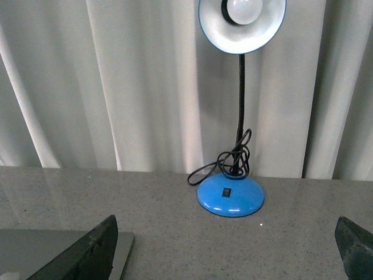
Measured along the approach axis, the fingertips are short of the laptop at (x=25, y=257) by 203 millimetres.
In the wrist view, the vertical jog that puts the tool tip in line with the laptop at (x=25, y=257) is 262 millimetres down.
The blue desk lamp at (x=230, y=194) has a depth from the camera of 522 millimetres.
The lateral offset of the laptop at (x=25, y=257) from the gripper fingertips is 279 millimetres to the left.
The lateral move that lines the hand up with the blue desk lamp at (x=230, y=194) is 51 millimetres to the right.
